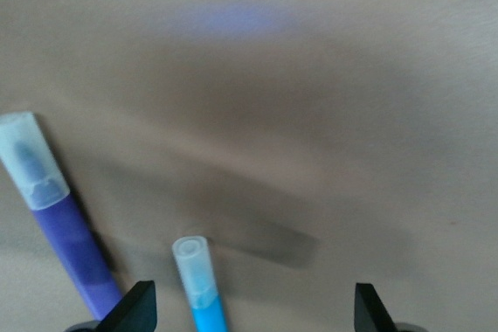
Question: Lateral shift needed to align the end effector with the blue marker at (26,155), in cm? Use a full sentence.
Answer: The side-to-side move that centers the gripper on the blue marker at (26,155) is 8.6 cm to the left.

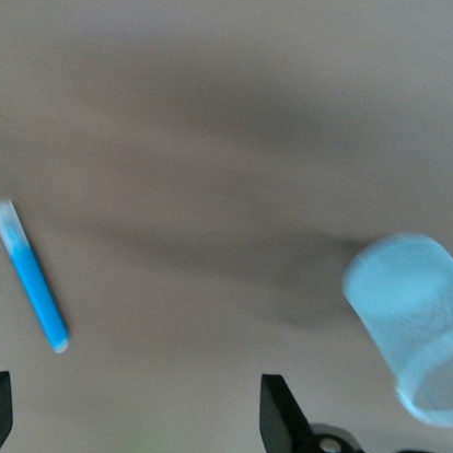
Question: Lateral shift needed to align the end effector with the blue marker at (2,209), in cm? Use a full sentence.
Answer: The side-to-side move that centers the gripper on the blue marker at (2,209) is 9.9 cm to the left.

